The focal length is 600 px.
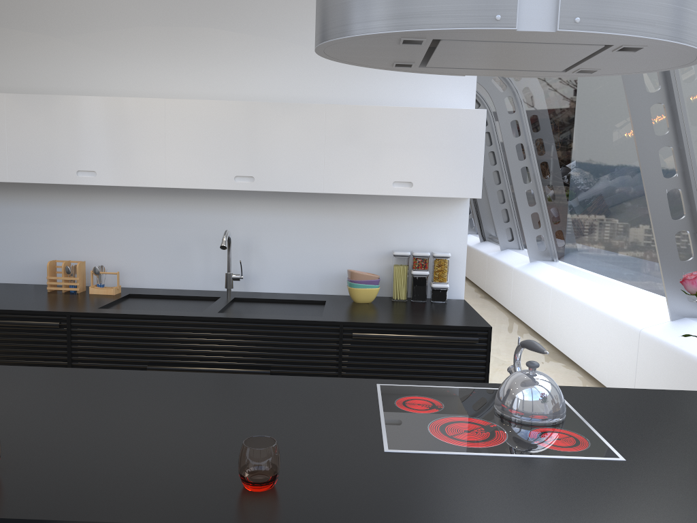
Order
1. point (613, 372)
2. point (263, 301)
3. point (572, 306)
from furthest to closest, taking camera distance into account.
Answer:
point (572, 306) > point (613, 372) > point (263, 301)

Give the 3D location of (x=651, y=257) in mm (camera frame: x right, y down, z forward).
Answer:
(2517, -37, 5021)

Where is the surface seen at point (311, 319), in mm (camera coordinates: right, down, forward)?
(-196, 308, 3190)

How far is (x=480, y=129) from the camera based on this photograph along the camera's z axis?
3511 millimetres

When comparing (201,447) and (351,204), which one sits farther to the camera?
(351,204)

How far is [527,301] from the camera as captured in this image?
23.1ft

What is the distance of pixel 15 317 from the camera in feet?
10.5

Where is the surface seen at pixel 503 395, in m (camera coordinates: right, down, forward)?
(0.49, 0.42, 1.90)

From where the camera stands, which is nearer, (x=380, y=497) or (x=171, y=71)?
(x=380, y=497)

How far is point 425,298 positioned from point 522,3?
8.23 ft

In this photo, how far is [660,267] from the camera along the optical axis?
4.22 meters

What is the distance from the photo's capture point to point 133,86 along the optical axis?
3.84 meters

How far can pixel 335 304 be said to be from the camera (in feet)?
11.9

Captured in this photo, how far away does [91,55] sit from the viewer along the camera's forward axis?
12.5ft

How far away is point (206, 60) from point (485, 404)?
286cm

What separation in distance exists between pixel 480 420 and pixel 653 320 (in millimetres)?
3123

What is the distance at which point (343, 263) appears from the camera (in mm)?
3957

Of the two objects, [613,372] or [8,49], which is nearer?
[8,49]

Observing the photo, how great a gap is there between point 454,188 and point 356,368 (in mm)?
1201

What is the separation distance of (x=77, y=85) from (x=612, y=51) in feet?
11.0

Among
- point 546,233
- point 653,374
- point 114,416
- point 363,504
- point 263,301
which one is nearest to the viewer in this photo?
point 363,504

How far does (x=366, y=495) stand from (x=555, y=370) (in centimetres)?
445

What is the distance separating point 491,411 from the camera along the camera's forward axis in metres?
1.92
